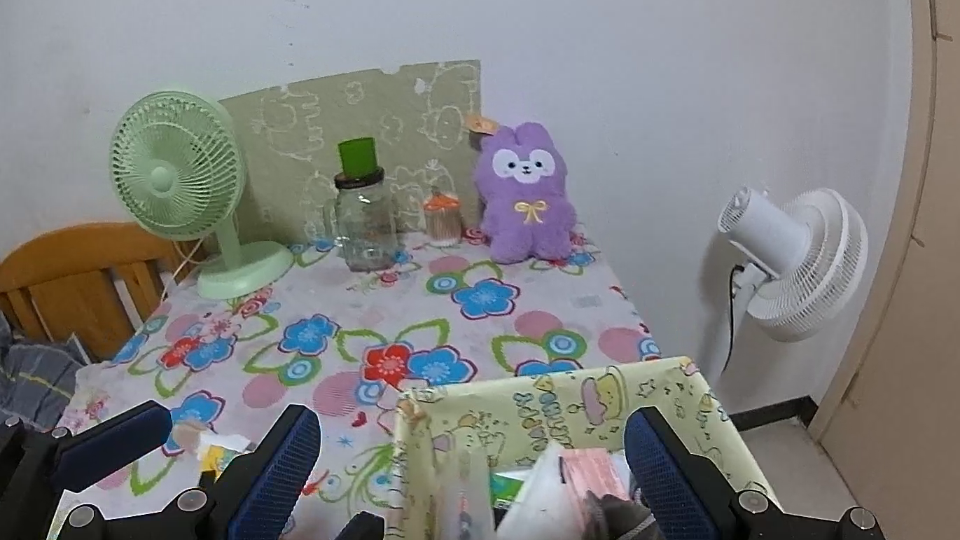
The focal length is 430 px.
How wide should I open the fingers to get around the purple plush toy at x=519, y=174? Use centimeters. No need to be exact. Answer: roughly 12 centimeters
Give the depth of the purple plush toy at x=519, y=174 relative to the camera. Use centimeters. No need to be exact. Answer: roughly 60 centimeters
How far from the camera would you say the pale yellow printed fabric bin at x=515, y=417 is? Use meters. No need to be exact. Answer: roughly 0.27 meters
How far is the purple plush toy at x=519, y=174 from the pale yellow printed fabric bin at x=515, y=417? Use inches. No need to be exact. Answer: roughly 16 inches
